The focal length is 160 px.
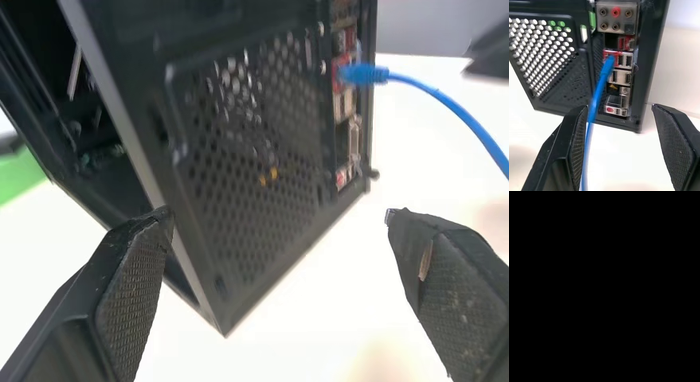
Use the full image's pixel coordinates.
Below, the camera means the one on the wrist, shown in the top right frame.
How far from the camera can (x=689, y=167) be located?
2.38 inches

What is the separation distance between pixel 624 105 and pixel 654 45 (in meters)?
0.092

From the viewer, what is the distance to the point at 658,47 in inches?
5.93

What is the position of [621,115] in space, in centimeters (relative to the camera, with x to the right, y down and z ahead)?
(2.5, 2.9, 22.9)

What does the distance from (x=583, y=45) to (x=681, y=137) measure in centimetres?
13.4

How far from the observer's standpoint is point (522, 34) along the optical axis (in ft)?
0.573

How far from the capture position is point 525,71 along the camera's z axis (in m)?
0.215

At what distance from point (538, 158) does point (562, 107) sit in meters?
0.192

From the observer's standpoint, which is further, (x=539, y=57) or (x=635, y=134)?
(x=635, y=134)

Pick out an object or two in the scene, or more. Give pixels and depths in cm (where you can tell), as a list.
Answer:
- port [628, 61]: 16.8 cm
- mesh vent [539, 55]

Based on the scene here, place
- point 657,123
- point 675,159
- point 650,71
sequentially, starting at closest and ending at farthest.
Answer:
1. point 675,159
2. point 657,123
3. point 650,71

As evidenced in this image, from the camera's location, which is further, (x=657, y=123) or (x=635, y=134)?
(x=635, y=134)

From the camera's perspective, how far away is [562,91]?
0.224 meters

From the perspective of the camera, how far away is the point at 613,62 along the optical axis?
17.3 centimetres

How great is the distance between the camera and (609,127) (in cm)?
25.3

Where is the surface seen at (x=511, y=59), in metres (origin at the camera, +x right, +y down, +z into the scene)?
(-0.122, -0.047, 0.204)

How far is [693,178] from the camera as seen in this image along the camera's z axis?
6.2 cm

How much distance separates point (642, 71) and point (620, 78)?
2.8 centimetres
